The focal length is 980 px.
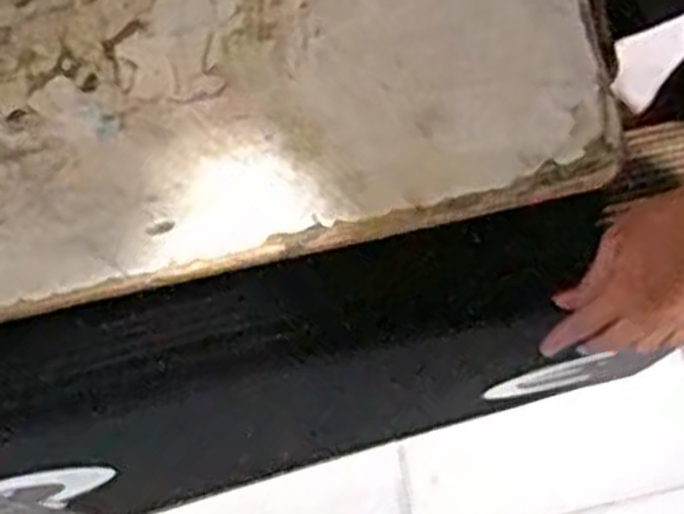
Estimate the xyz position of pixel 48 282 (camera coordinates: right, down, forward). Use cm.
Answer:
(-16.0, 1.4, 55.2)

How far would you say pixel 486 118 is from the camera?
1.834ft

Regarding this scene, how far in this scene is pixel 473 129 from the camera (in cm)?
55.9

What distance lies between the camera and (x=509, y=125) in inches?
21.96

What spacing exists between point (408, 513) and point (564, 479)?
0.702ft

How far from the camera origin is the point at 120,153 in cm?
56.5

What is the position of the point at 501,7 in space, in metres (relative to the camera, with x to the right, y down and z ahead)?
(0.094, -0.145, 0.572)

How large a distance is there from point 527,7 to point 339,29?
11.0cm

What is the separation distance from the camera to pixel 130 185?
562mm

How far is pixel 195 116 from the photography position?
568 mm

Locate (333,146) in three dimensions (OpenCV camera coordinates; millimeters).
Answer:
(-4, -62, 558)

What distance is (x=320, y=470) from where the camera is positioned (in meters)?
1.287

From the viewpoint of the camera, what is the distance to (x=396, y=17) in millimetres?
572

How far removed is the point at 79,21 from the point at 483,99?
0.237 metres

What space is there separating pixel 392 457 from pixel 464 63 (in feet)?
2.695

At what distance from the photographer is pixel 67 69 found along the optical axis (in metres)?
0.577
